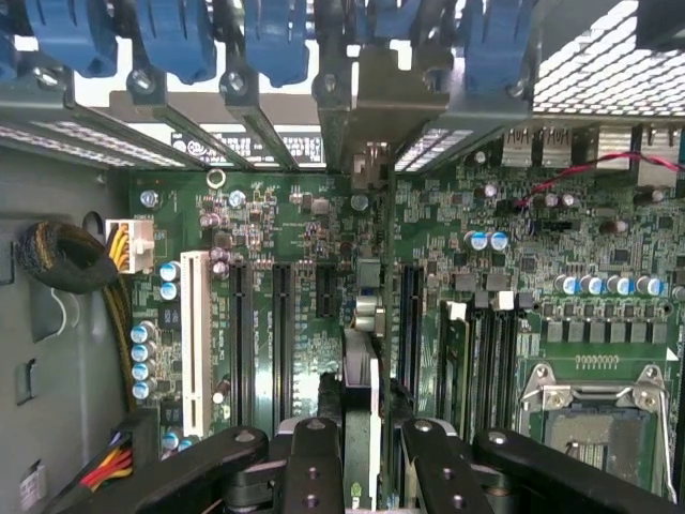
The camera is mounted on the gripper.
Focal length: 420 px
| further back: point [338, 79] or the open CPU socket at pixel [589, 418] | the open CPU socket at pixel [589, 418] |
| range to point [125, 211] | 20 centimetres |
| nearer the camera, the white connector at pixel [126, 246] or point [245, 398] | the white connector at pixel [126, 246] |
